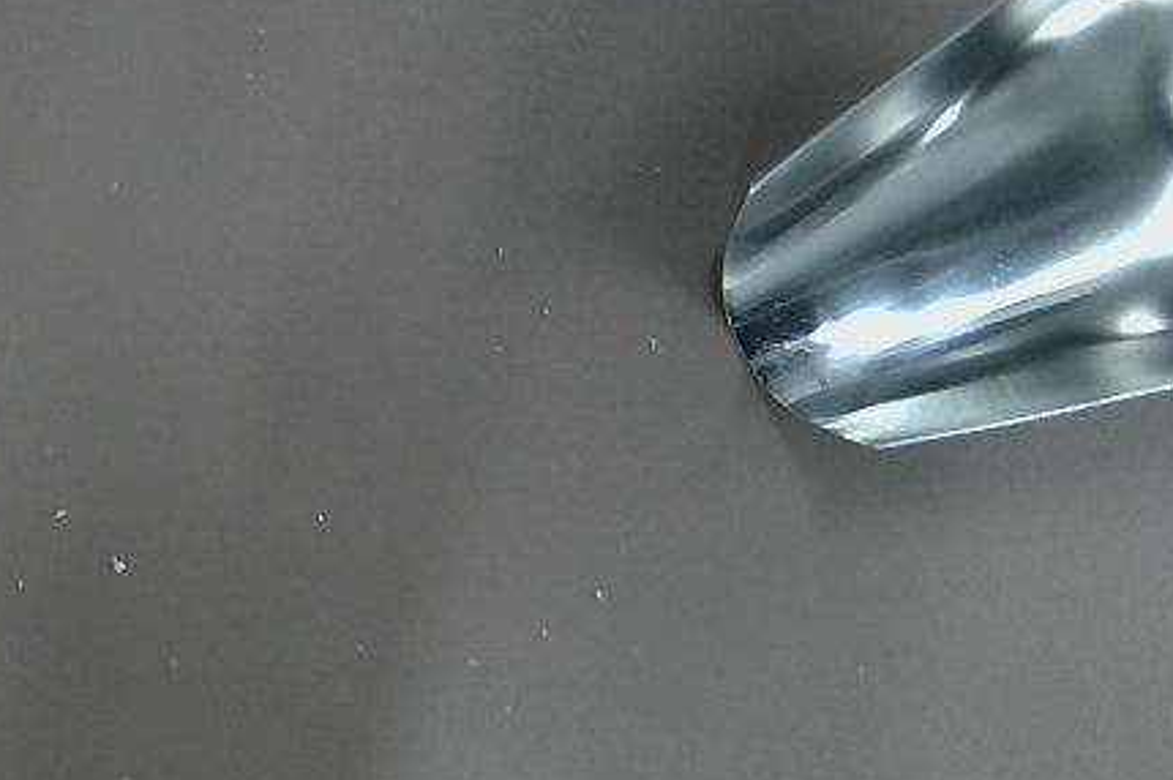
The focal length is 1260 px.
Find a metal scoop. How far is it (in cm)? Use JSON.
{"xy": [1027, 235], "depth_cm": 29.6}
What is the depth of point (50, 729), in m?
0.313
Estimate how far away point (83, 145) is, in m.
0.322
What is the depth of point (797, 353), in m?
0.306
